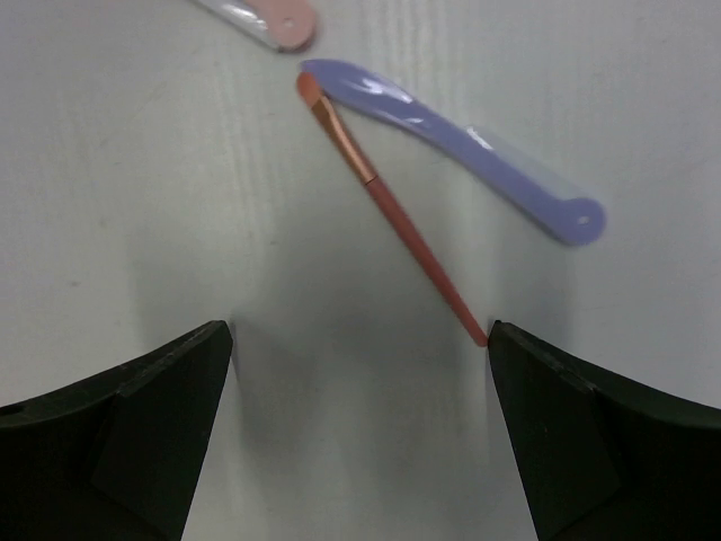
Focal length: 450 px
Prompt: Is the thin orange brush @ [404, 228] less than 50 millimeters from the gripper's fingertips? True or false?
Response: true

Prompt: Is the purple stick @ [484, 152] less than 100 millimeters from the gripper's fingertips? True or false?
Response: true

